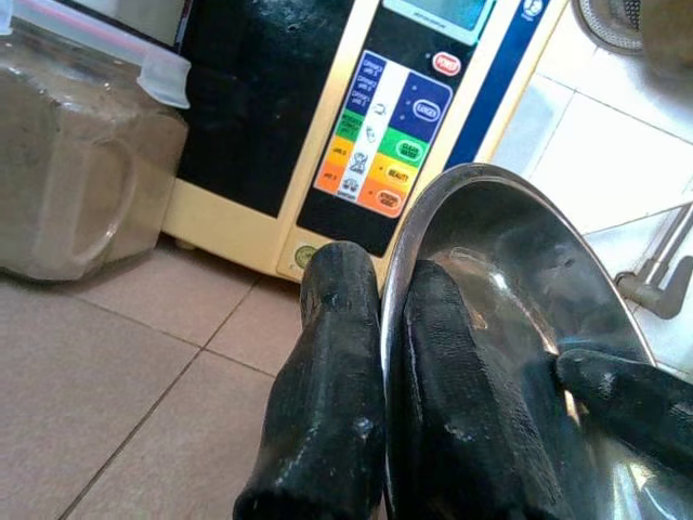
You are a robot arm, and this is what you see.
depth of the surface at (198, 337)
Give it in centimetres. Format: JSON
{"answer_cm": 26.2}
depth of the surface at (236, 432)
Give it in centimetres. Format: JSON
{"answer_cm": 20.4}
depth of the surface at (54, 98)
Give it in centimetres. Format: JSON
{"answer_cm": 20.6}
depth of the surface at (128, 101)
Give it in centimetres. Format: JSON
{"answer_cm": 22.9}
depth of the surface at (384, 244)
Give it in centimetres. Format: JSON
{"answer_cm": 33.3}
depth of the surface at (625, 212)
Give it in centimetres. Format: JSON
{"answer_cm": 49.3}
